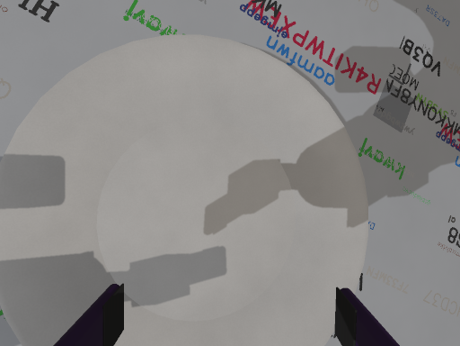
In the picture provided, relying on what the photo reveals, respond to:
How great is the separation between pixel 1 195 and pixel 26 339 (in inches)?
2.91

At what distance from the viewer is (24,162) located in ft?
0.497

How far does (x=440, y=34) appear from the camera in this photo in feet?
0.818

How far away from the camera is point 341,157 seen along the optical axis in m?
0.200

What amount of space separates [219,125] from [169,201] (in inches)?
2.33

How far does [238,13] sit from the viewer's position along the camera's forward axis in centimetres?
20.3

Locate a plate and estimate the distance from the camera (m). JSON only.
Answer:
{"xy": [182, 200], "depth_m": 0.184}

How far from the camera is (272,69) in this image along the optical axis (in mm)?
189

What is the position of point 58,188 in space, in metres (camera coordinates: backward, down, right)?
(-0.160, 0.009, -0.094)

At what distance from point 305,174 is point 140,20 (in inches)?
5.84

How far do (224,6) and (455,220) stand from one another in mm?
252

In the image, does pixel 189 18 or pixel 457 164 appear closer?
pixel 189 18

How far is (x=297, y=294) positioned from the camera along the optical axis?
0.195m

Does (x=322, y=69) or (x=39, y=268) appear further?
(x=322, y=69)

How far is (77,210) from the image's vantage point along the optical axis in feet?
0.542

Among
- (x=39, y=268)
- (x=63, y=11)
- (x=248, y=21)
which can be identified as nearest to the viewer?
(x=39, y=268)

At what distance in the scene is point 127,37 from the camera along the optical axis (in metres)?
0.184

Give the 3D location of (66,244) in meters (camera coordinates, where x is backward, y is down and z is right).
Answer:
(-0.161, 0.040, -0.091)
